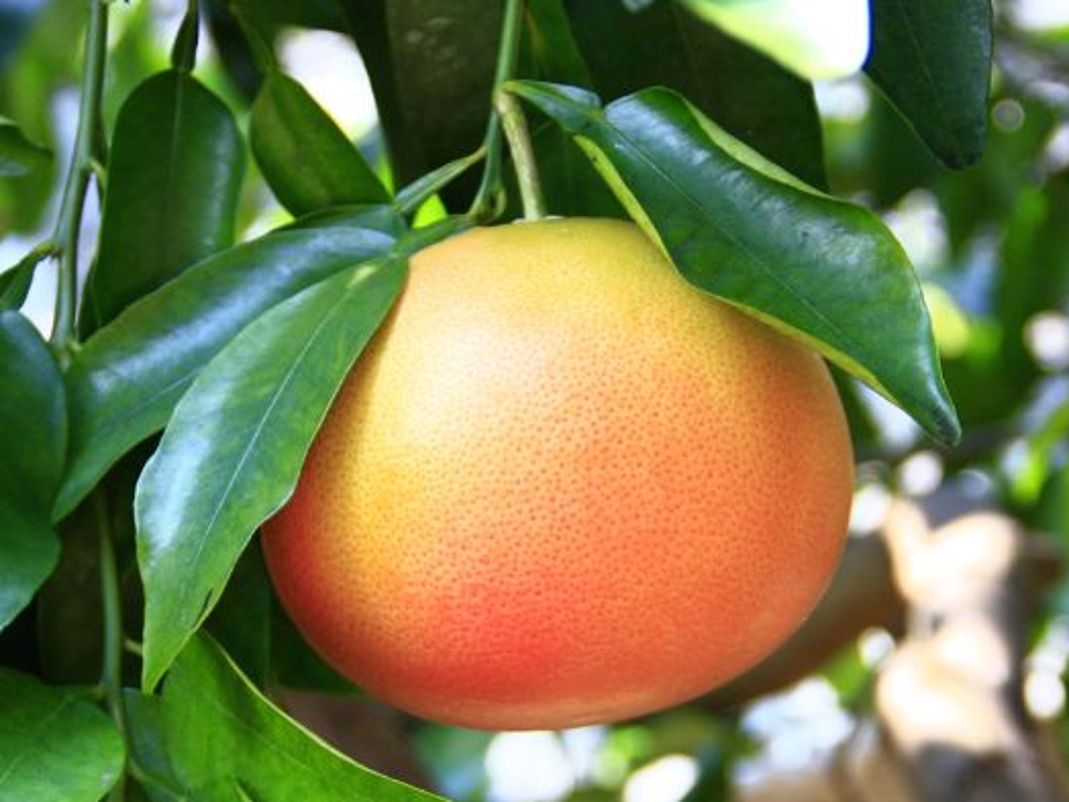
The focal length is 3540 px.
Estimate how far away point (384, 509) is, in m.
0.67
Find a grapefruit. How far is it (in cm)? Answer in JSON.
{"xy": [564, 484], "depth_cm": 66.4}
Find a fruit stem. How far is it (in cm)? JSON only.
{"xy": [117, 700], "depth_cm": 69.2}
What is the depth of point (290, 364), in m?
0.67
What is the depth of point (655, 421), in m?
0.67
